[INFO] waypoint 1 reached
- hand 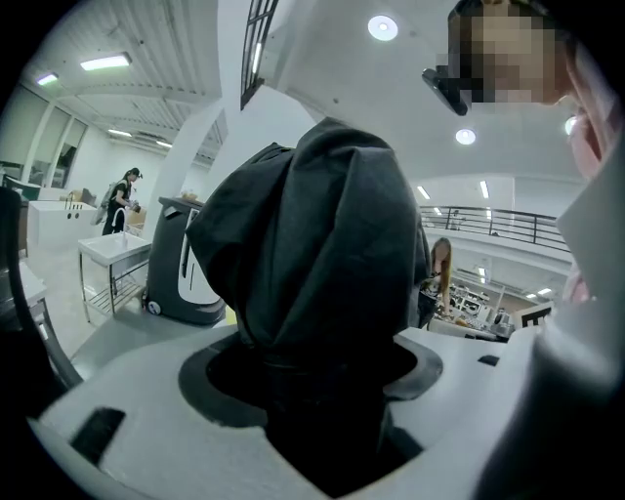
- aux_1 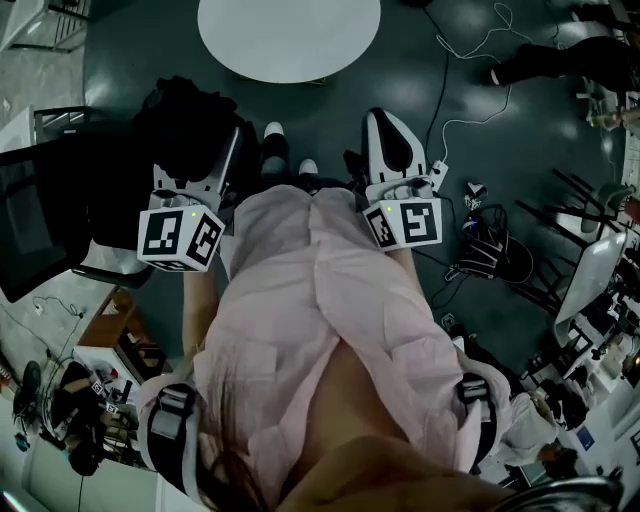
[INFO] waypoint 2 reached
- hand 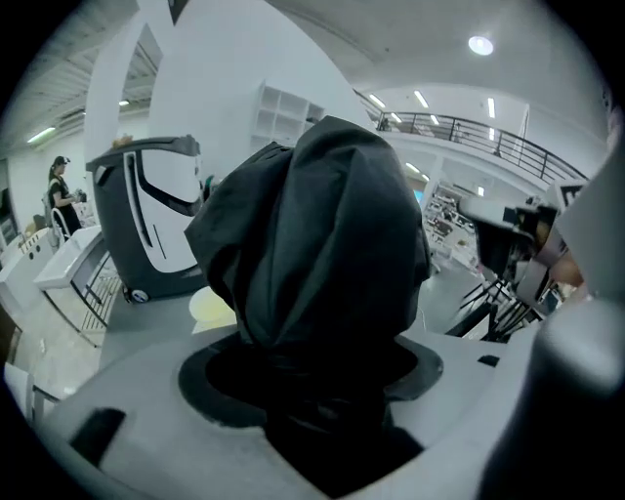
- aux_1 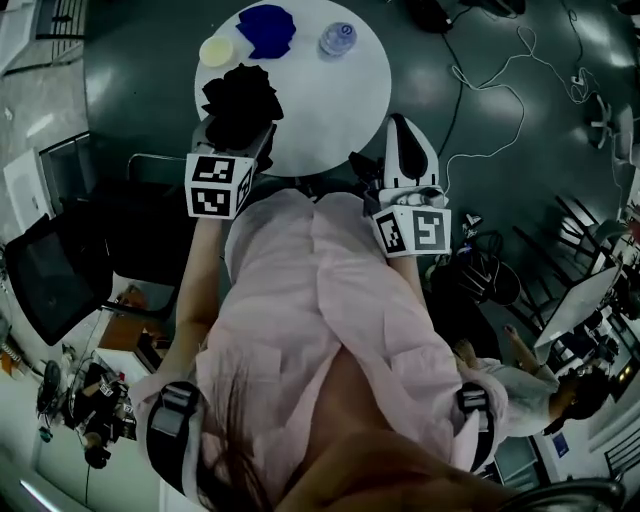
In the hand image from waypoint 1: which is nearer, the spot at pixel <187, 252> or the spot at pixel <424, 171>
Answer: spot at pixel <187, 252>
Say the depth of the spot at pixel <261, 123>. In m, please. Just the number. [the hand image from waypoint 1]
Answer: 2.07
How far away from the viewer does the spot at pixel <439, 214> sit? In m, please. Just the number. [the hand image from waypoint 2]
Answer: 3.51
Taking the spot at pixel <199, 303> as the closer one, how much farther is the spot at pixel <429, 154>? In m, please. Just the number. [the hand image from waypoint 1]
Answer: 3.05
